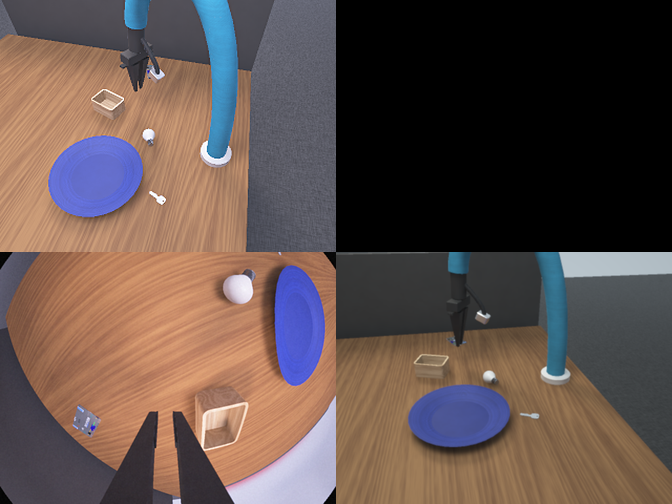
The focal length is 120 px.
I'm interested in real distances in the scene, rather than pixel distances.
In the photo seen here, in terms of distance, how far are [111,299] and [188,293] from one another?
3.86 inches

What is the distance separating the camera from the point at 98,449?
0.251 metres

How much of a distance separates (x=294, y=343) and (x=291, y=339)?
0.019 metres

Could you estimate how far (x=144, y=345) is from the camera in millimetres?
154

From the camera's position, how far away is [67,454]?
0.751ft

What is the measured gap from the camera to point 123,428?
213 mm

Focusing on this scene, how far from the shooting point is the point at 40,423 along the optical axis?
0.634 ft

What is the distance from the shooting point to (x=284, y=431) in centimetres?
27.2

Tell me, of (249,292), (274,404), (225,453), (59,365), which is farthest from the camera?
(225,453)

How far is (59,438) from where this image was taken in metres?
0.233

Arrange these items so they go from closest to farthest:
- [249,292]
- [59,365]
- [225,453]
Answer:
[249,292] → [59,365] → [225,453]

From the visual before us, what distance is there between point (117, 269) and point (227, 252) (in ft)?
0.514

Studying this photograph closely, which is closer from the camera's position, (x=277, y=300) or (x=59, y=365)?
(x=277, y=300)

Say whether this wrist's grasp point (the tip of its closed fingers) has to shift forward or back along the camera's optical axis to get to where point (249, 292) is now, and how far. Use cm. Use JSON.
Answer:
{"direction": "back", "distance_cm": 2.1}

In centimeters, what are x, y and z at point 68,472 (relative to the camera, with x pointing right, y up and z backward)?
(-28.0, -26.6, -19.2)

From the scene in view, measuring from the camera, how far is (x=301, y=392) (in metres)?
0.205

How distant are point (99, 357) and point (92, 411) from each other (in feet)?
0.361

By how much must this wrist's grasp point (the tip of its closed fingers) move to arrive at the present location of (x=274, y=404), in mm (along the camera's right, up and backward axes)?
(251, -28, -94)

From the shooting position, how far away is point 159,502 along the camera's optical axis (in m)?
0.414

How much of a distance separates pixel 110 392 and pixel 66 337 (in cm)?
11.6

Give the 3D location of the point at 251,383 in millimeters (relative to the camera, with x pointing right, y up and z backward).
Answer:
(145, -11, -183)

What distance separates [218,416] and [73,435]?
0.347 m

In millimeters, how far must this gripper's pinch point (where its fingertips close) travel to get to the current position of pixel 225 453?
283

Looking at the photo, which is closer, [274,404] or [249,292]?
[249,292]

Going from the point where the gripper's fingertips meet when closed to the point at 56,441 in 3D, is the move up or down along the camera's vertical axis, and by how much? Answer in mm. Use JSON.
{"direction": "down", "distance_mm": 146}

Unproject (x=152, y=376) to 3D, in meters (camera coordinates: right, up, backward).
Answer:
(-0.022, 0.002, -0.172)

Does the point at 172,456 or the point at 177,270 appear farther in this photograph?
the point at 172,456
